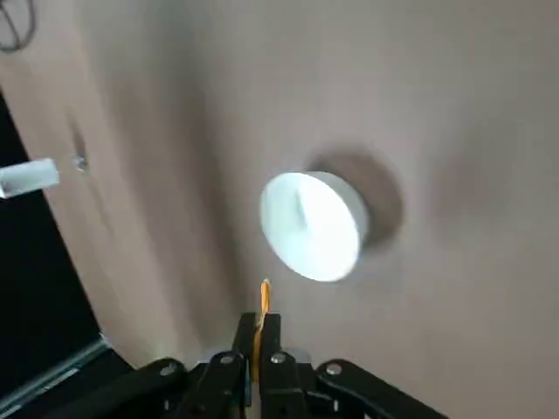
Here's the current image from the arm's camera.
Q1. Give the depth of point 313,234 relative to the camera.
A1. 385 millimeters

Q2. Give the depth of point 314,390 relative to the camera.
A2. 102 millimeters

Q3. Give the depth of point 534,277 relative to the camera.
A3. 263 millimeters

Q4. Give the depth of point 390,352 relative to the camera.
A4. 390 millimeters

Q5. Give the depth of point 132,360 relative to the camera.
A5. 1208 millimeters

Q6. Give the depth of point 529,250 relative to the camera.
A6. 259 millimeters

